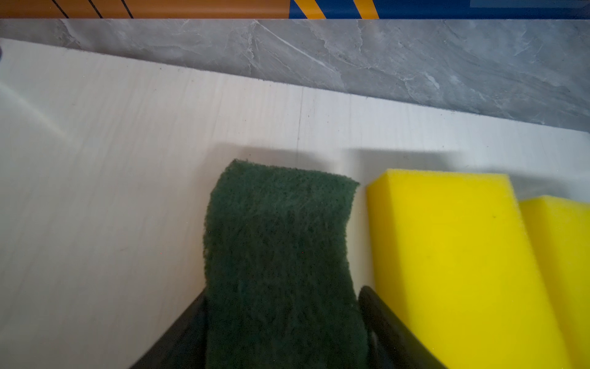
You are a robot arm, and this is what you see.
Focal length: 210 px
Which direction, left or right, in the image should the dark-green sponge at 285,319 be carried to place it onto the plain yellow foam sponge at 459,281? right
Starting at the dark-green sponge at 285,319 and applying the offset to the plain yellow foam sponge at 459,281 twice, on which side of the plain yellow foam sponge at 459,281 do you land, left or right? right
